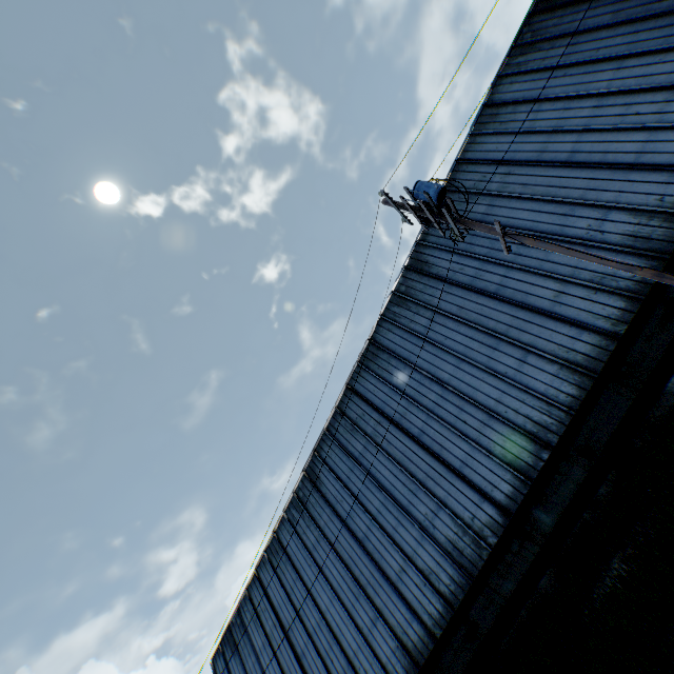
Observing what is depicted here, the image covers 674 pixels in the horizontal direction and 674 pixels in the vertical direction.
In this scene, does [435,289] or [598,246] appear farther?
[435,289]

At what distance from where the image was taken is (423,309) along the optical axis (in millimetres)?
16562

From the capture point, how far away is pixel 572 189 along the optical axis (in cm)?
1316

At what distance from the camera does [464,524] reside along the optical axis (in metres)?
13.1

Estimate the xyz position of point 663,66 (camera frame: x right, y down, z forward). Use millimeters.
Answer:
(11629, -9606, 11984)

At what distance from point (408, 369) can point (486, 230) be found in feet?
28.4

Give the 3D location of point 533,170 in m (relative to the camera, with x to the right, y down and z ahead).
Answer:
(8.37, -7.12, 14.37)

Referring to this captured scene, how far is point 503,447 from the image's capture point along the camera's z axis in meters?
12.8

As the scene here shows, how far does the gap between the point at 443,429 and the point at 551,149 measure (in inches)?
496

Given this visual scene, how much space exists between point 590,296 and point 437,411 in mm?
7203

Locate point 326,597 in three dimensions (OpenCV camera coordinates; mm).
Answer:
(-498, 12967, 16766)

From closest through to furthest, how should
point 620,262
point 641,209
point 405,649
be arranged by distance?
point 620,262, point 641,209, point 405,649

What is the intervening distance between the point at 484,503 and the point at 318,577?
32.9 feet

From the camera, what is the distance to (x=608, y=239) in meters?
12.0

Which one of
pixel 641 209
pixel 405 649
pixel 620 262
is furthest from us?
pixel 405 649

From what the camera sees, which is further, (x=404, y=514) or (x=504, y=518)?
(x=404, y=514)

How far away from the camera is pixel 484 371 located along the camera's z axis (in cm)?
1393

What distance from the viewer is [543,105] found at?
14664 mm

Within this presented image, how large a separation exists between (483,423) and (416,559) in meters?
6.44

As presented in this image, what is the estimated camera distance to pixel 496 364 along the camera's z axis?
1366cm

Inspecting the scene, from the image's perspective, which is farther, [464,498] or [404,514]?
[404,514]

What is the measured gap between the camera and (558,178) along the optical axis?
13594 millimetres

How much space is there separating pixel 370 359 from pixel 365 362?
321 mm
